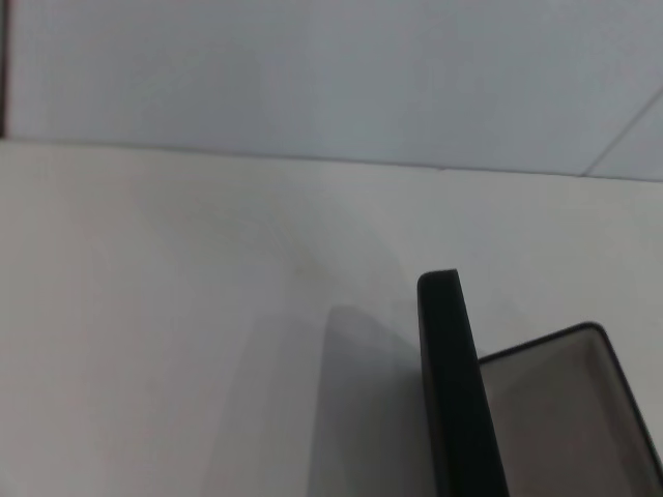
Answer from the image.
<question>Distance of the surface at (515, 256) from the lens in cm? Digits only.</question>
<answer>36.5</answer>
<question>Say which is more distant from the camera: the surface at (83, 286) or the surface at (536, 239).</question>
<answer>surface at (536, 239)</answer>
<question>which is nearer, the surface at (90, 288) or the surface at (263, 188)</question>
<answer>surface at (90, 288)</answer>
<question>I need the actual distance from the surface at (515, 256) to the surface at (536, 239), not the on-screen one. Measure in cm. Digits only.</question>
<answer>2.8</answer>
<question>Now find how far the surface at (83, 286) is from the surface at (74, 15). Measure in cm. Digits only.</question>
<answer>10.2</answer>
